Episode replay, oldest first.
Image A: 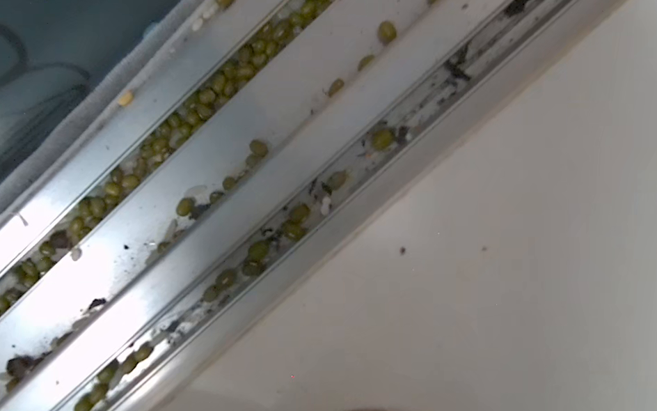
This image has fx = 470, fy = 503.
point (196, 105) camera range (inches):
5
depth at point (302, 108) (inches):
5
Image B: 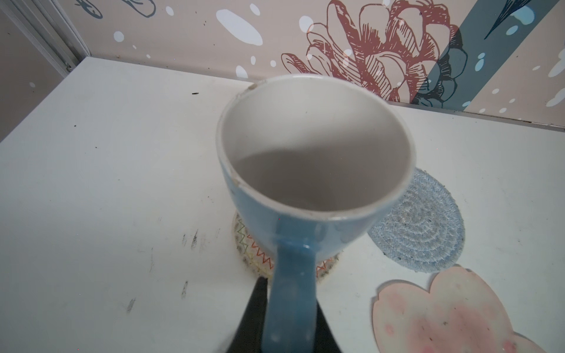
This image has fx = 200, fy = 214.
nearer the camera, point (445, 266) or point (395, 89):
point (445, 266)
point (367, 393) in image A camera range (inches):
4
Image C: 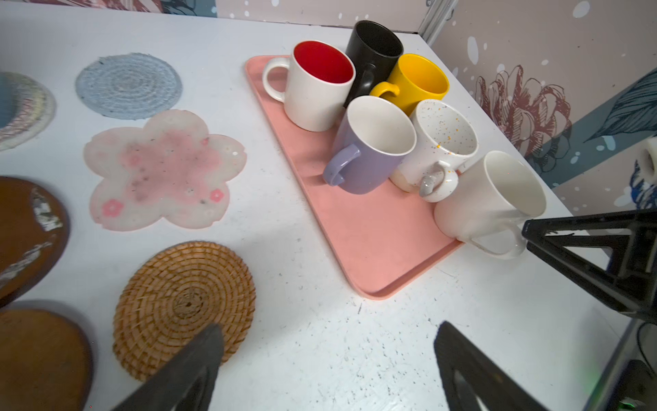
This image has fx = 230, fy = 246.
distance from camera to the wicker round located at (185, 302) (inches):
8
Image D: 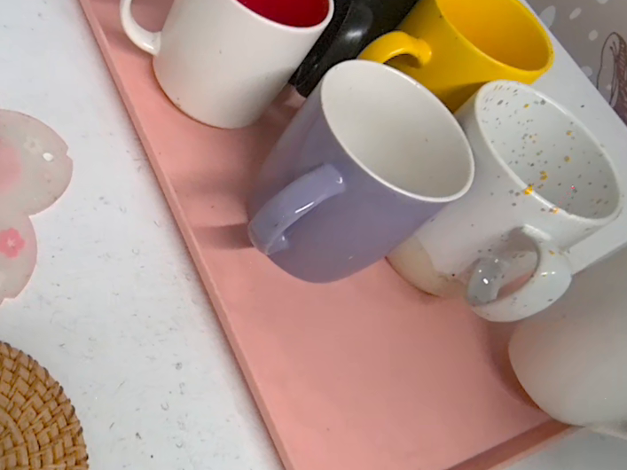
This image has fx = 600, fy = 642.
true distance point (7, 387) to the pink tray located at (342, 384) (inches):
7
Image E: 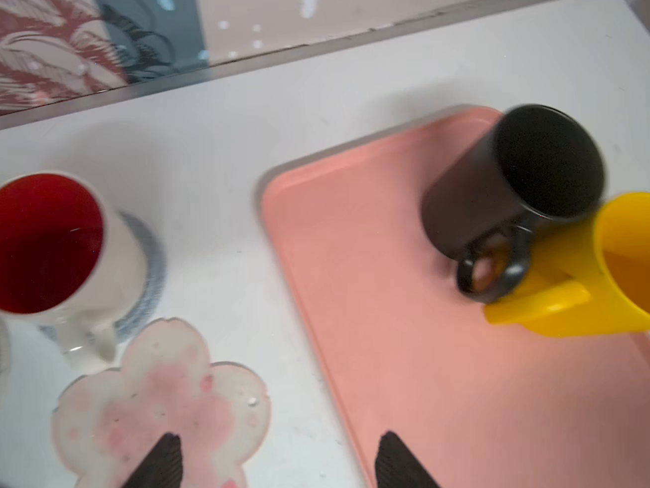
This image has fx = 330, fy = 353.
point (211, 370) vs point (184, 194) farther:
point (184, 194)
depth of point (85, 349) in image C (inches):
7
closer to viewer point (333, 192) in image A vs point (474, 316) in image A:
point (474, 316) in image A
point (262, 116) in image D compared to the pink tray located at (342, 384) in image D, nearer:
pink tray located at (342, 384) in image D
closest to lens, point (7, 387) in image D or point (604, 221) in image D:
point (7, 387) in image D
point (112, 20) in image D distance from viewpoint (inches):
15
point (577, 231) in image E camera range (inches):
10
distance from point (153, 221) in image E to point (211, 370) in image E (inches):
5
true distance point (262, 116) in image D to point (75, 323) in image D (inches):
8
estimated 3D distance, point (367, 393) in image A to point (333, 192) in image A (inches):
2
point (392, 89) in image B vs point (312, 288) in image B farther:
point (392, 89) in image B
